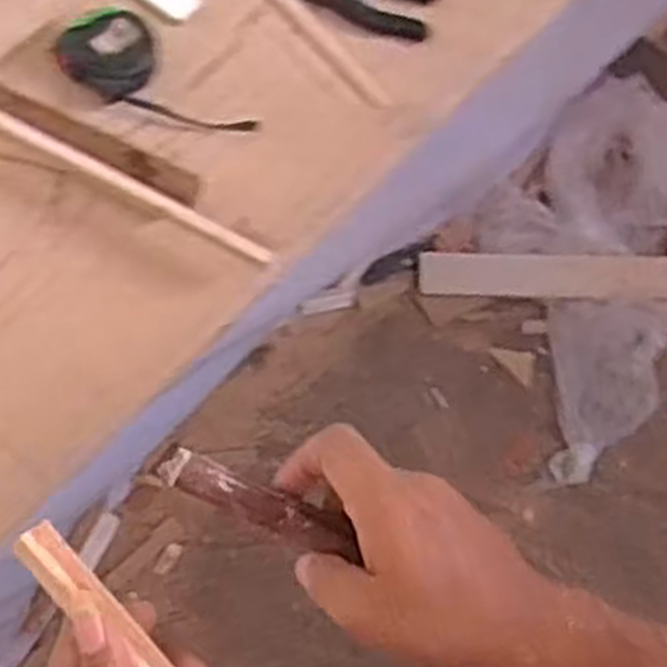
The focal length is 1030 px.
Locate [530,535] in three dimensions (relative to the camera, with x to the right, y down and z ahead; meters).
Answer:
(0.312, 0.322, 1.604)

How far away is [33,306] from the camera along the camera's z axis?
85.4cm

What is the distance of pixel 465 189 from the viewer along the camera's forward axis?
5.790ft

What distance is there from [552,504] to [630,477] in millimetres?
141

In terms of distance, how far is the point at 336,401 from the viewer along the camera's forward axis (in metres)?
1.670

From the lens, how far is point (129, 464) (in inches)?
61.65

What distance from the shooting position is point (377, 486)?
17.68 inches

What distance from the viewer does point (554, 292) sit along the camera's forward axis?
174.6cm

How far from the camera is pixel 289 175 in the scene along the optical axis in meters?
0.914

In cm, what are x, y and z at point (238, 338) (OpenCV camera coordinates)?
(-15.0, 1.5, 165.6)

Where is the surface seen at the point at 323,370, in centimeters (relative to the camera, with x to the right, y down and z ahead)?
(-1.6, 6.7, 168.9)

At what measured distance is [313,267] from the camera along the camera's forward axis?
1707 millimetres

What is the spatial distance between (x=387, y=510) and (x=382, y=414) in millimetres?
1232

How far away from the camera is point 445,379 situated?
169.9cm
